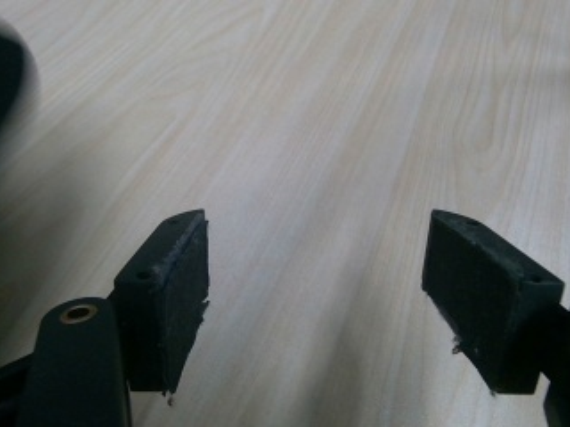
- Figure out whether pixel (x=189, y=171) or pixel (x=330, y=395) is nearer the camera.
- Pixel (x=330, y=395)
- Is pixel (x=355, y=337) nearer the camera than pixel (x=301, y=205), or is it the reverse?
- Pixel (x=355, y=337)
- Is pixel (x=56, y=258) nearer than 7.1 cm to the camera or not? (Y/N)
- N
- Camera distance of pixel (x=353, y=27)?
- 26 cm
